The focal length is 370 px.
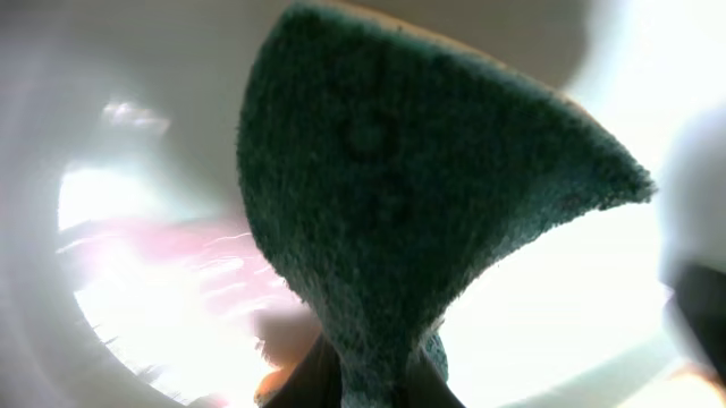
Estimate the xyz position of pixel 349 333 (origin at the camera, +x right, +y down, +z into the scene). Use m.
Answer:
(-0.003, 0.025, 0.070)

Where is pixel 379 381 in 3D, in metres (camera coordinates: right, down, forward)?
(0.003, 0.034, 0.070)

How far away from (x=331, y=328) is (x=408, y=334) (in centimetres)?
1.5

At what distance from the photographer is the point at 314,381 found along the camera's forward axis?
2.42 inches

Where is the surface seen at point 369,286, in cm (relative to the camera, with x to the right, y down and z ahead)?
(0.1, 1.5, 6.6)

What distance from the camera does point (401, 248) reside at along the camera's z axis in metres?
0.065

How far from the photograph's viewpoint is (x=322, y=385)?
6.1cm

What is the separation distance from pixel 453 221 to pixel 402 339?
0.024 meters

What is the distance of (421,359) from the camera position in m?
0.070

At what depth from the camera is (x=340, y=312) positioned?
6.9 centimetres

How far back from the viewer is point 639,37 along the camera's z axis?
82 mm

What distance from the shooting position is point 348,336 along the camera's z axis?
70 mm

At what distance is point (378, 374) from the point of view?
2.73 inches

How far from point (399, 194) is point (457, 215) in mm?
11

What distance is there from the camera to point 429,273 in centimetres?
6.6
